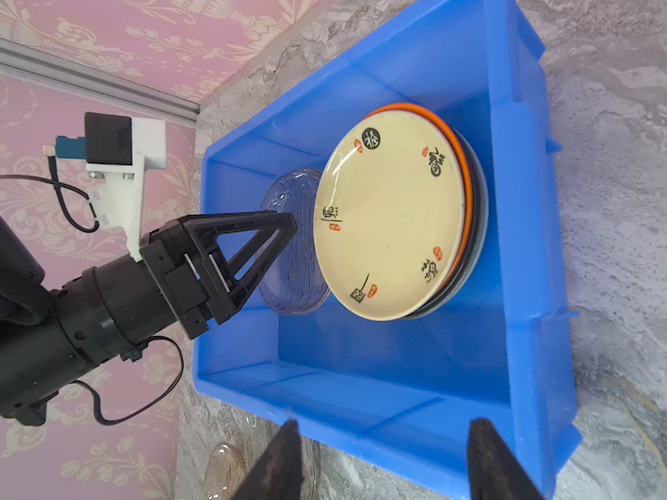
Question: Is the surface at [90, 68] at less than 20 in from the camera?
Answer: No.

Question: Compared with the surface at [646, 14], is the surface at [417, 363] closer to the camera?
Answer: No.

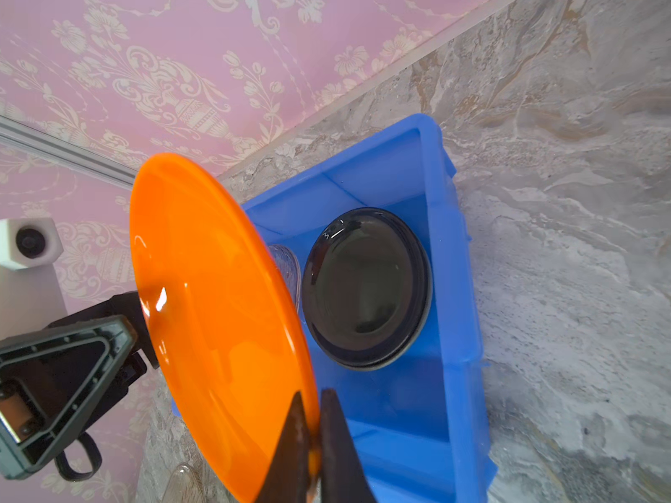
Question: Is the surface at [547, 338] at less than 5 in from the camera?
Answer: No.

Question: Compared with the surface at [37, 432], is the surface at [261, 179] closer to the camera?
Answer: No.

